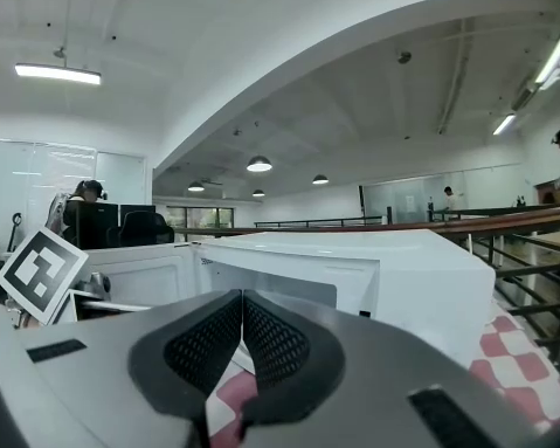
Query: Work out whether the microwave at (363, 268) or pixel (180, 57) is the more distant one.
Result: Pixel (180, 57) is the farther one.
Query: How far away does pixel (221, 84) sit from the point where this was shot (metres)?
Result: About 1.450 m.
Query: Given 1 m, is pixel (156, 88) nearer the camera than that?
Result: No
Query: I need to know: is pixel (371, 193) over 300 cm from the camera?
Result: Yes
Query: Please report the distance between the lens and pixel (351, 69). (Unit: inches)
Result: The camera is 90.5 in from pixel (351, 69).
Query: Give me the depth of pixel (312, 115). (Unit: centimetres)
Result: Depth: 363.3 cm.
